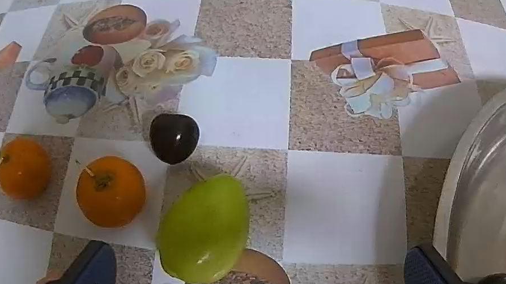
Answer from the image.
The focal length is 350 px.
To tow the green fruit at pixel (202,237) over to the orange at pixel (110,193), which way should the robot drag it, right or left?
left
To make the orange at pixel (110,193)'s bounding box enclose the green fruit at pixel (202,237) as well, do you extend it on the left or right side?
right
